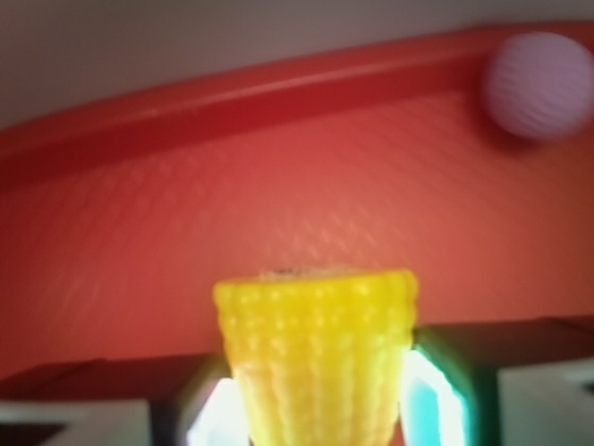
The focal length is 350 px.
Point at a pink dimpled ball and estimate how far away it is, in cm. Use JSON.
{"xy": [541, 85], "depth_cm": 12.1}
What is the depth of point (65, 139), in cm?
12.9
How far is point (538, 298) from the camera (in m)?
0.146
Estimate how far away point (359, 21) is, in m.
0.129
